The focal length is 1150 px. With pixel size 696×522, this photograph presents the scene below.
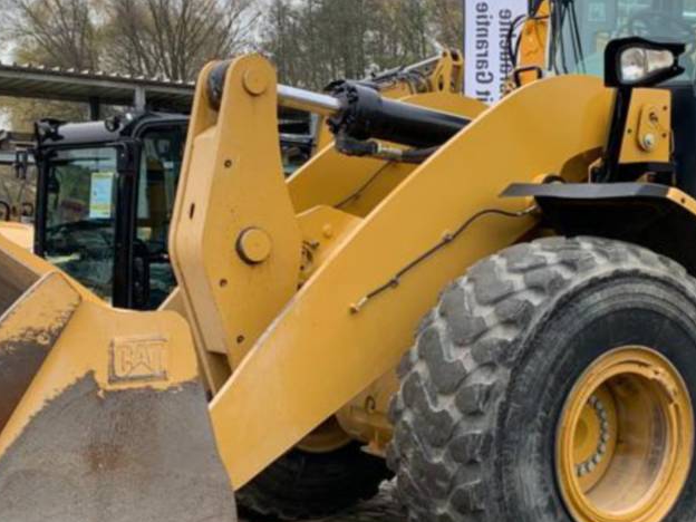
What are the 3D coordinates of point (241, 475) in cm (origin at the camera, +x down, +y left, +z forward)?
(63, 31, 335)

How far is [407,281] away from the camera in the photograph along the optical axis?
378 cm

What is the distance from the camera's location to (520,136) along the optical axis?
13.1 ft

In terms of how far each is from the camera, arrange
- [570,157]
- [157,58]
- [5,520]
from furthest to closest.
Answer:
[157,58] > [570,157] > [5,520]

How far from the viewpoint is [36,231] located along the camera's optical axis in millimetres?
8602

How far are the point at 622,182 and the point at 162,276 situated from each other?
13.5ft

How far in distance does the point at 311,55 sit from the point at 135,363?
27.0m

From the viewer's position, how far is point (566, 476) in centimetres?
354

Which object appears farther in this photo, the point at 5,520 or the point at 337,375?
the point at 337,375

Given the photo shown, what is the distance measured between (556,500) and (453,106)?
81.2 inches

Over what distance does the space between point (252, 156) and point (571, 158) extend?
3.97 ft

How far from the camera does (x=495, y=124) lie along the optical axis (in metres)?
3.93

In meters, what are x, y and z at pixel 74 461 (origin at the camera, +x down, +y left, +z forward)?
(0.46, 0.63, 2.66)

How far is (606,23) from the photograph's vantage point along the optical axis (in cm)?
497

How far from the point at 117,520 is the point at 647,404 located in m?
1.97

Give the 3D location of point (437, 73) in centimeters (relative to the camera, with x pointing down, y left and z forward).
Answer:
(-95, -46, 590)

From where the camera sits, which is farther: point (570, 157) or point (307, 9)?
point (307, 9)

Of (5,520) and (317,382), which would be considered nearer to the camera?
(5,520)

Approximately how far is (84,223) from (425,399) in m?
5.19

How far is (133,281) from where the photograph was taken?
25.2 ft

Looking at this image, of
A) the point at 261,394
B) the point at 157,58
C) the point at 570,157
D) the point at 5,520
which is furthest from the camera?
the point at 157,58

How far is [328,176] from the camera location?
4.78 metres

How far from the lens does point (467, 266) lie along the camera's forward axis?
398 cm
